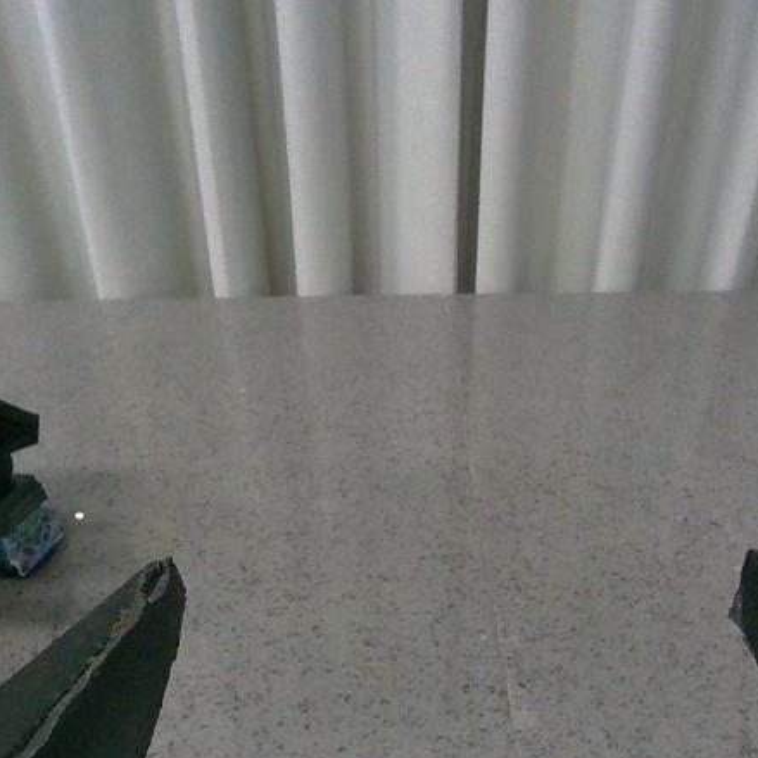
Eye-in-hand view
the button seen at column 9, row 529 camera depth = 308 millimeters.
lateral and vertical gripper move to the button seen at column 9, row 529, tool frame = Left 178 millimeters and down 127 millimeters.
